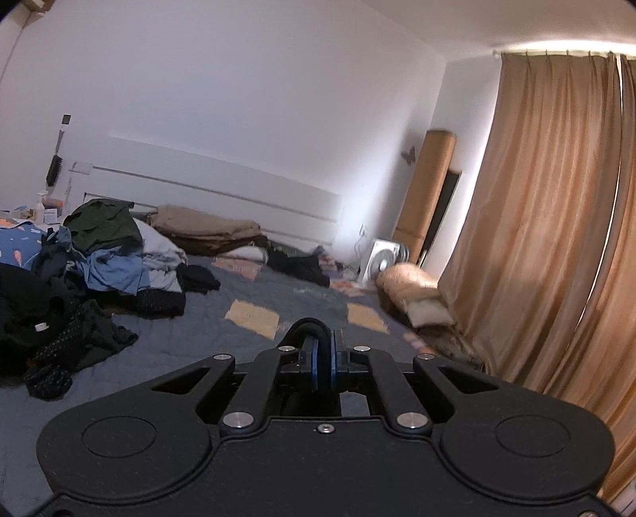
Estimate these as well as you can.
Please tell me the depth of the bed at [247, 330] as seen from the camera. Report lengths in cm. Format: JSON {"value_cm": 94.7}
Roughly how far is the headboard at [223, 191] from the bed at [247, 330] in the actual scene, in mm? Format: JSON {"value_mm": 1119}
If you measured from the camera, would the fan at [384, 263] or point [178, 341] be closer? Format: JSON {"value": "point [178, 341]"}
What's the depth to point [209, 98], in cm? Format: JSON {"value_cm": 155.7}
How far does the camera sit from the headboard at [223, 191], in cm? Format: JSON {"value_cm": 175.2}
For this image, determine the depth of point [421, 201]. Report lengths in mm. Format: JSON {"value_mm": 2178}
